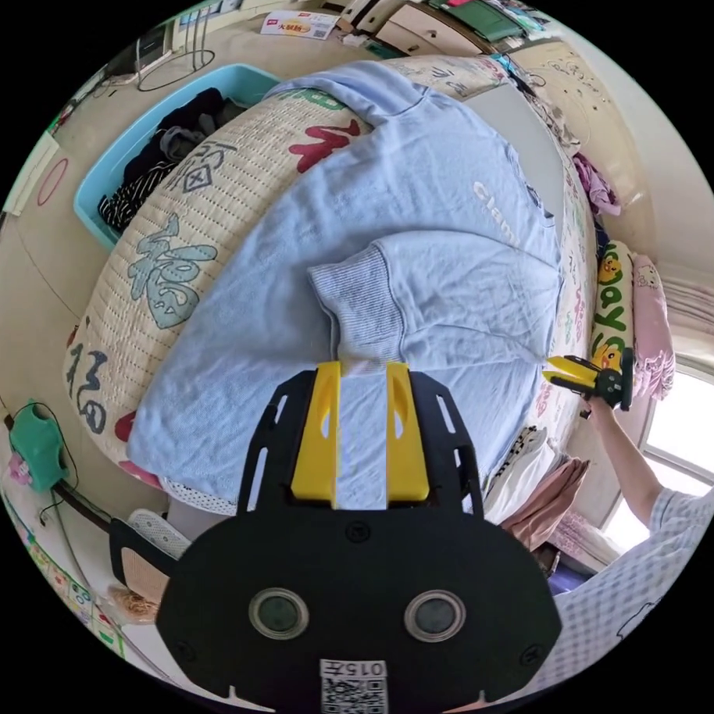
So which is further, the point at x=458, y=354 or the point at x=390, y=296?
the point at x=458, y=354
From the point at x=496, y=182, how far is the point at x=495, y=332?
about 31 centimeters
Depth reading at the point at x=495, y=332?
about 33 centimeters
